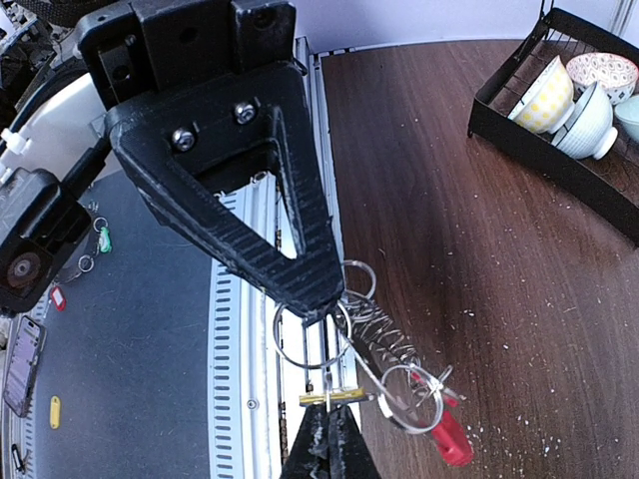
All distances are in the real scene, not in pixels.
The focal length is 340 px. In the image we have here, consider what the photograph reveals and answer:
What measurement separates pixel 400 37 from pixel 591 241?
19.88 inches

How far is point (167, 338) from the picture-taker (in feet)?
1.186

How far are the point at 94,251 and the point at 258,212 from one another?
0.912 ft

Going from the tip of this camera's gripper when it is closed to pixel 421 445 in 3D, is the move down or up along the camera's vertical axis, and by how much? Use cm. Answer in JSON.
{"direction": "down", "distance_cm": 14.3}

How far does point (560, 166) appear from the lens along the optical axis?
31.2cm

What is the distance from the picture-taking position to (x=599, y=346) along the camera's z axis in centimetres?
26.8

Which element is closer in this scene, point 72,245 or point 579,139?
point 72,245

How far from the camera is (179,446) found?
302mm

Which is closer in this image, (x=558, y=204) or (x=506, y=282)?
(x=506, y=282)

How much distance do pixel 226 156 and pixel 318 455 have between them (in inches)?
3.70

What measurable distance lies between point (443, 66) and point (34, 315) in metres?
0.804

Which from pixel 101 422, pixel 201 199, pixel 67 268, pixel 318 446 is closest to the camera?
pixel 318 446

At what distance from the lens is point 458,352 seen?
0.304 meters

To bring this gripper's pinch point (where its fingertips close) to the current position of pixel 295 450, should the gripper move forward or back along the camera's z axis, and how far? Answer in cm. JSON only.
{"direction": "back", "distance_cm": 2.5}

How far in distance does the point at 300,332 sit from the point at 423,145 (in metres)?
0.279

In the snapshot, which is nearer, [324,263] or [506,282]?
[324,263]

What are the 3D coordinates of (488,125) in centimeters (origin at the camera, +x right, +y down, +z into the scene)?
(19.7, -13.3, 35.8)

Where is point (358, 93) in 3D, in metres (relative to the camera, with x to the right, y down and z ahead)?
(0.053, -0.217, 0.483)

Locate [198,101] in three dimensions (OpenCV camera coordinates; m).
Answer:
(-0.038, -0.041, 0.092)

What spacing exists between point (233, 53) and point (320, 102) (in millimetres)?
419

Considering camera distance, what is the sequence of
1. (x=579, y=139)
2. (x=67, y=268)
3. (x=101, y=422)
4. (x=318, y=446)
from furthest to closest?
(x=67, y=268)
(x=101, y=422)
(x=579, y=139)
(x=318, y=446)

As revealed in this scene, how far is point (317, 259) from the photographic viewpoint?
9.5 cm

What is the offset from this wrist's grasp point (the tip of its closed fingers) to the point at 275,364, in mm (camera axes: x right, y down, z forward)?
(-52, 77, 239)

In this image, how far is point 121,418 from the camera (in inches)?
12.73

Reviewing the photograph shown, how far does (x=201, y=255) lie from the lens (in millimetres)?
403

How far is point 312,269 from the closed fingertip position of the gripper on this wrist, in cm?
4.6

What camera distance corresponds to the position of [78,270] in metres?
0.426
